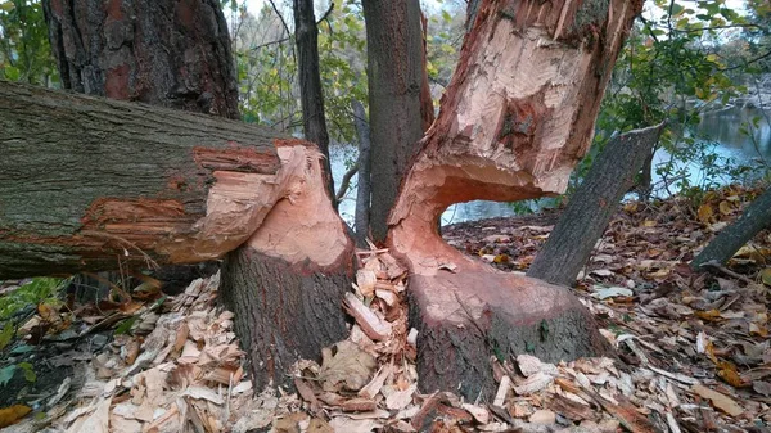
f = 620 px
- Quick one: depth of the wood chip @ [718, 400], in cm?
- 87.7 cm.
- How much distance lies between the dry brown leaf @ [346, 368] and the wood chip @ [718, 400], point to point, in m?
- Somewhere around 0.532 m.
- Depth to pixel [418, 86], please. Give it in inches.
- I'd say 51.0 in.
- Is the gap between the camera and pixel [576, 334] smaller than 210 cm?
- yes
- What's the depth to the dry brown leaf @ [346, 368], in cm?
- The camera is 81.5 cm from the dry brown leaf @ [346, 368].
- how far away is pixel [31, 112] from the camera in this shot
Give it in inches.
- Approximately 26.5 in.
